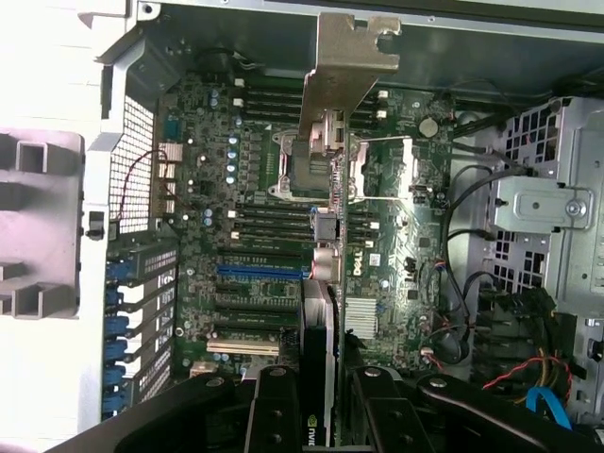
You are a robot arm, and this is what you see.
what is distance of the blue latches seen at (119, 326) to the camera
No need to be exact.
Relative to the camera, the blue latches seen at (119, 326) sits at a depth of 0.28 m.
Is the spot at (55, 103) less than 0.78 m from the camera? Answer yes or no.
Yes
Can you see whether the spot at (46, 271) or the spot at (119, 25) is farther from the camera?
When the spot at (46, 271) and the spot at (119, 25) are compared by camera distance, the farther is the spot at (46, 271).
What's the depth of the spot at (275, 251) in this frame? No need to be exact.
The range from the camera to the spot at (275, 251) is 0.40 m.
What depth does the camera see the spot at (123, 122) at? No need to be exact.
The depth of the spot at (123, 122) is 0.26 m.
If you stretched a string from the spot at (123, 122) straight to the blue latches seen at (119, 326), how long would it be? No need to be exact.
The distance separating the spot at (123, 122) and the blue latches seen at (119, 326) is roughly 0.15 m.
